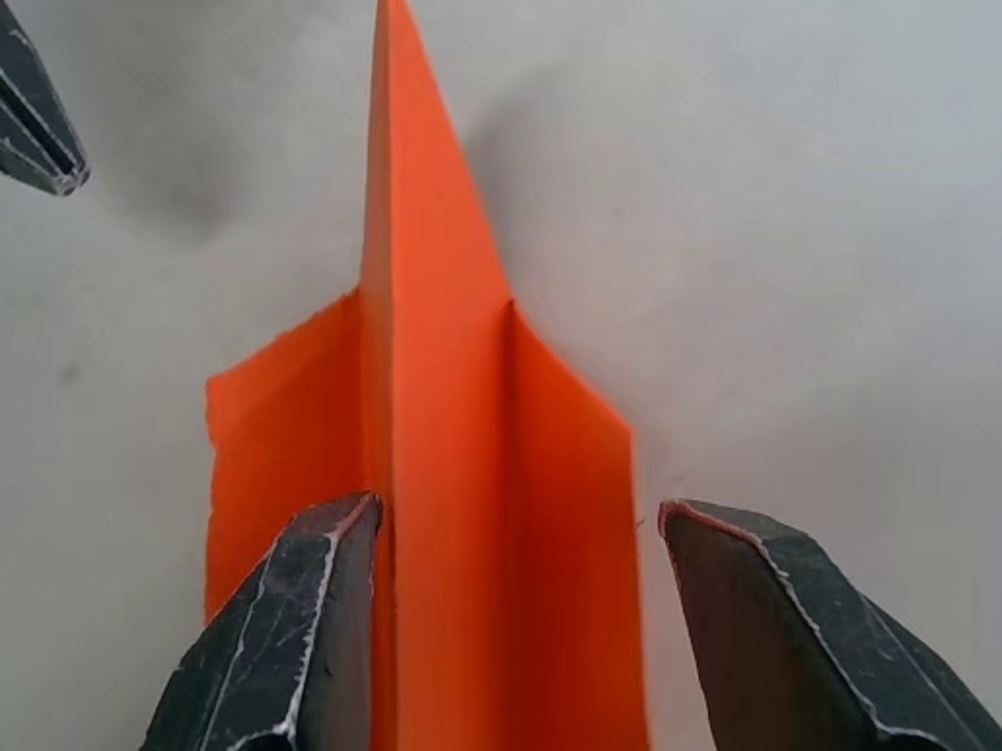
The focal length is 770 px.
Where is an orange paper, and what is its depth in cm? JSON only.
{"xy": [415, 392], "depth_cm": 9.9}
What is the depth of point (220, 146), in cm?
15.5
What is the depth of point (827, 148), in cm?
13.9
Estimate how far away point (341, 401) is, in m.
0.130
